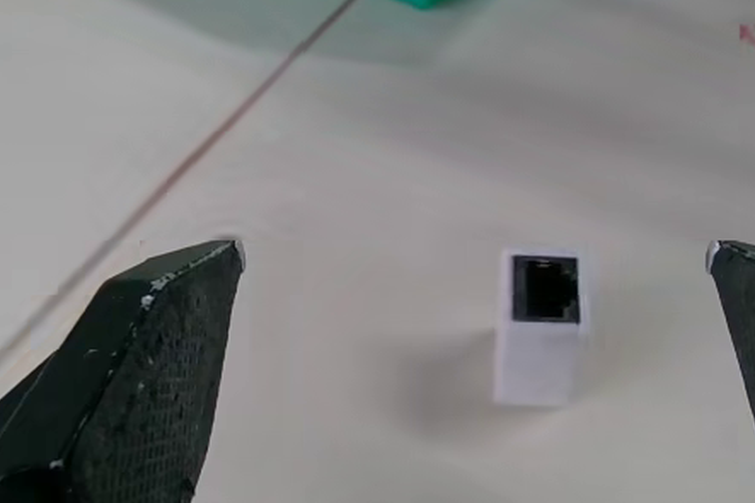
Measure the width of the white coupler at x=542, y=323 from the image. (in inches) Roughly 0.7 inches.
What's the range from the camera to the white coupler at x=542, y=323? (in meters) The white coupler at x=542, y=323 sits about 0.125 meters away.
